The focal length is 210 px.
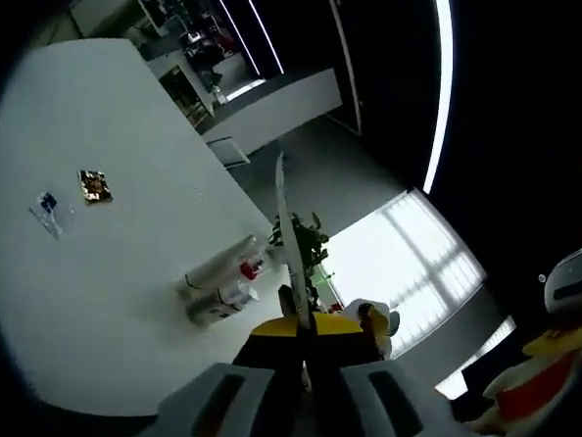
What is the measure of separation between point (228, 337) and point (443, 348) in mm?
2559

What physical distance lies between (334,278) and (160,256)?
244.6 centimetres

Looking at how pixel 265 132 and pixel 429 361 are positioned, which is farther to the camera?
pixel 265 132

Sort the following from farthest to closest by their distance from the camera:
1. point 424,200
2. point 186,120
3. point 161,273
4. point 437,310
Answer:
point 424,200 > point 437,310 > point 186,120 > point 161,273

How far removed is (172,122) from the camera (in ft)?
2.32

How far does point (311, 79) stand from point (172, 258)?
3.09m

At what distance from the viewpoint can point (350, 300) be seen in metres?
2.33

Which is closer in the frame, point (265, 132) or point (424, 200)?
point (424, 200)

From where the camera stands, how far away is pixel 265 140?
10.119 ft

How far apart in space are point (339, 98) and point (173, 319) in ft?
11.72

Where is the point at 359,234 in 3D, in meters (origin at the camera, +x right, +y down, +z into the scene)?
(0.920, 0.219, 2.693)

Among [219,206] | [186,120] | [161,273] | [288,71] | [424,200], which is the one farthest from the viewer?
[288,71]

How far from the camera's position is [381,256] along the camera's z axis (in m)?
2.45

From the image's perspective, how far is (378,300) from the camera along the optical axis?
220.5cm

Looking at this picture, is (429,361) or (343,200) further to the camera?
(343,200)

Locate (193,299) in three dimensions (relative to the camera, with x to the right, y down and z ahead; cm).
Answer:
(-18.7, 15.3, 34.2)

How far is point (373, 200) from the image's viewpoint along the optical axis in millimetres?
2832

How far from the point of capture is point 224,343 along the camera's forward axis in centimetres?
34.6

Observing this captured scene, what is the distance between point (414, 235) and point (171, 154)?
9.088 ft

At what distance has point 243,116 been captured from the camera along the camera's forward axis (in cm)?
261.8

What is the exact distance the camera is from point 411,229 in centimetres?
245.4

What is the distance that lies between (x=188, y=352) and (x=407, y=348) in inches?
98.42

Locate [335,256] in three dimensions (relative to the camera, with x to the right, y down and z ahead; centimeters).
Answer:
(58.7, 49.9, 266.3)
